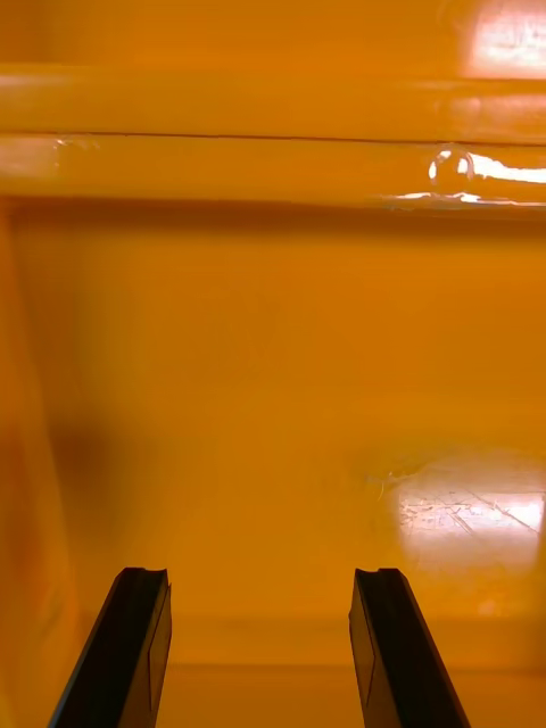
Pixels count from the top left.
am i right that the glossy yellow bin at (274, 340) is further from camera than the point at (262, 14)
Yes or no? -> yes
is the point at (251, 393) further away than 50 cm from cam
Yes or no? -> no
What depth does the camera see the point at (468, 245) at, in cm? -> 18.8 cm or so.
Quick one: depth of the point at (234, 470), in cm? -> The camera is 22.6 cm from the point at (234, 470).
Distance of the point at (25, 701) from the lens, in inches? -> About 8.0 in from the camera.
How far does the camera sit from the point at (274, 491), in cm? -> Approximately 23.1 cm.
